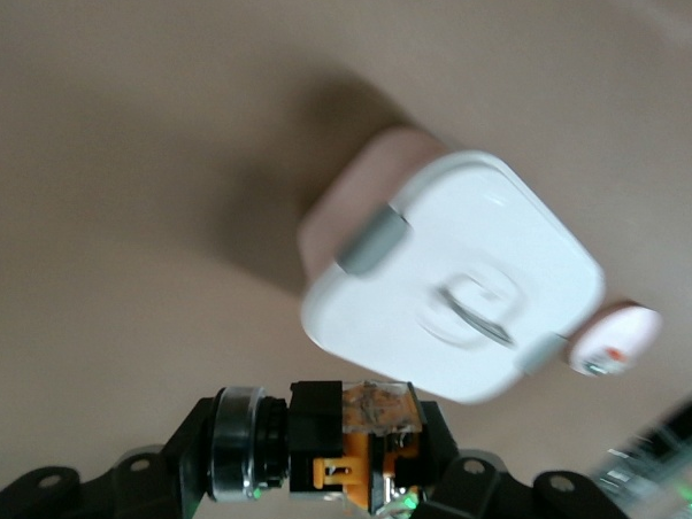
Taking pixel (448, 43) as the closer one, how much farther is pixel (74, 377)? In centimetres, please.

approx. 9.9 centimeters

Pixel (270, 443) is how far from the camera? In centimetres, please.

approx. 13.1 centimeters

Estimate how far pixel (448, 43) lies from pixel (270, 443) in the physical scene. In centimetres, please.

approx. 43.9 centimeters

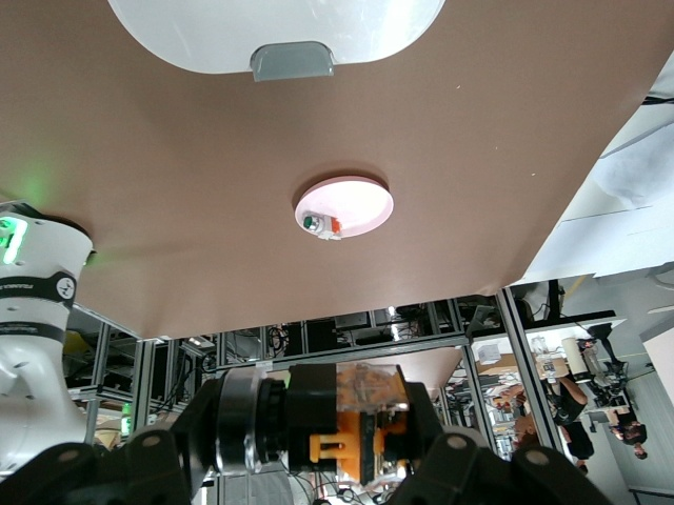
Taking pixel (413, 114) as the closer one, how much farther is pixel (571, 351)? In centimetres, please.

approx. 144.1 centimeters

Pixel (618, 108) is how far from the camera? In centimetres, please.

approx. 63.3 centimeters

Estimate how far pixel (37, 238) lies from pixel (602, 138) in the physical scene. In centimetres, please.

approx. 98.4 centimeters

